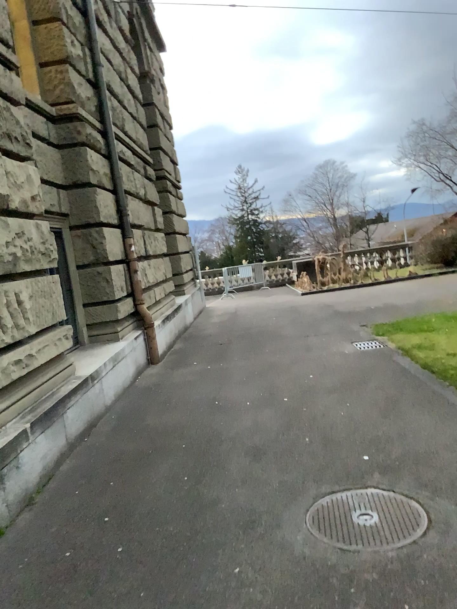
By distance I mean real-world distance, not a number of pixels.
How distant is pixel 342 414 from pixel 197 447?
1327 millimetres

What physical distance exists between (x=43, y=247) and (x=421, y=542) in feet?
12.2

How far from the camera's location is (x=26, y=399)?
3.88m

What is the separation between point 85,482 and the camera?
3582mm

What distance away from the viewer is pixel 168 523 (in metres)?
2.94

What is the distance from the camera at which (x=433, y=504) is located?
2.83 metres

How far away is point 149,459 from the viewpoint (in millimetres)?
3910

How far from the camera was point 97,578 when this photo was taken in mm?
2484

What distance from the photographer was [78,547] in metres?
2.78

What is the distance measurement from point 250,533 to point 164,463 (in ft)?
3.95

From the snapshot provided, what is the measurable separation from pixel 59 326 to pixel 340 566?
3.34 m

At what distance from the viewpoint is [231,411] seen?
4.92 metres

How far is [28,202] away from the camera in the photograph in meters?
4.38

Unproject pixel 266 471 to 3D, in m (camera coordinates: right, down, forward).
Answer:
(0.27, 1.20, 3.51)

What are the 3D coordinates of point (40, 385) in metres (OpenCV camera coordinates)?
(-1.53, 0.72, 4.15)

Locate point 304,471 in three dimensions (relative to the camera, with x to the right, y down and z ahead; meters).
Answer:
(0.53, 1.18, 3.45)
